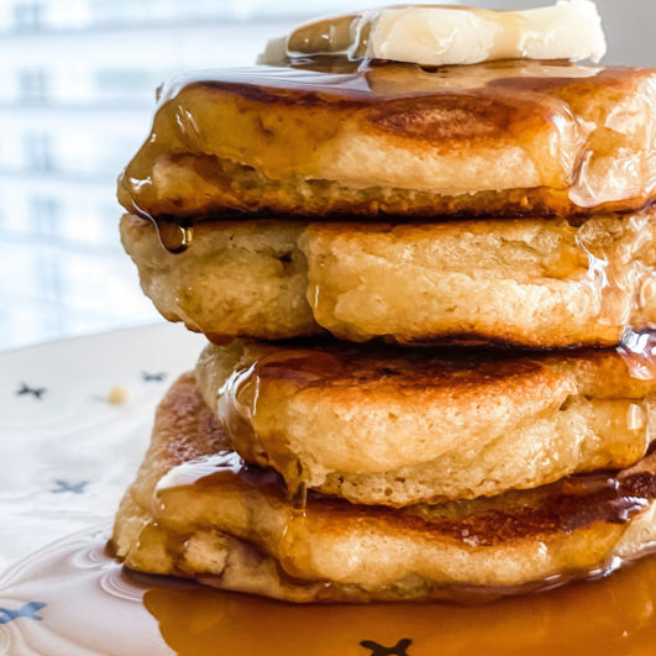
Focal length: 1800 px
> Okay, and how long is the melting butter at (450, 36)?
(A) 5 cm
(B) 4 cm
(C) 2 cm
A
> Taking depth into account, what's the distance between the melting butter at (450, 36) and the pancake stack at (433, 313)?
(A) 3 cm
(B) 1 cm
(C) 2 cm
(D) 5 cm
D
